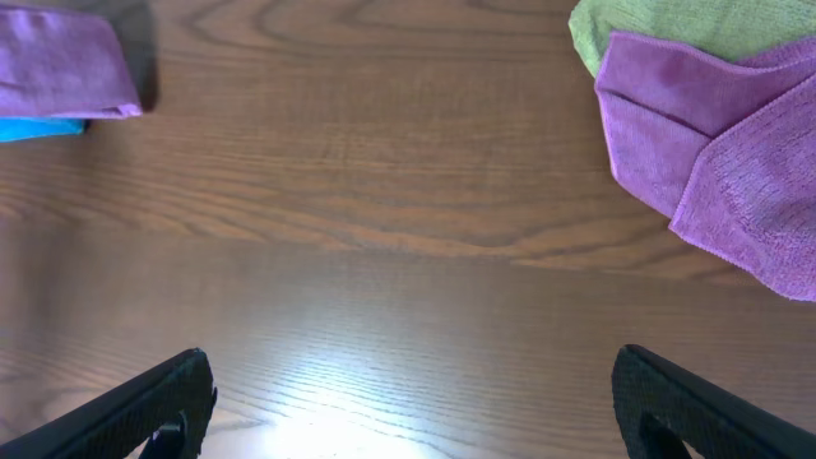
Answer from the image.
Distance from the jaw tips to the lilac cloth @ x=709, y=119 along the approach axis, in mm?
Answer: Around 261mm to go.
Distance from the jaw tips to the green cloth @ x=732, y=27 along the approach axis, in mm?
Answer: Around 271mm to go.
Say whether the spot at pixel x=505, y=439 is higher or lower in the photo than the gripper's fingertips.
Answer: The spot at pixel x=505, y=439 is lower in the photo.
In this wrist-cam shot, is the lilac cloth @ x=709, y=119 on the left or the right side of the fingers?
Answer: Right, no doubt.
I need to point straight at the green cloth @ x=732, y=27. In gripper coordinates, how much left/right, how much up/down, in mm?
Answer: Go 244mm to the right and 80mm up.
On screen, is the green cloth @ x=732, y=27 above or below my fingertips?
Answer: The green cloth @ x=732, y=27 appears above the fingertips in the 2D image.
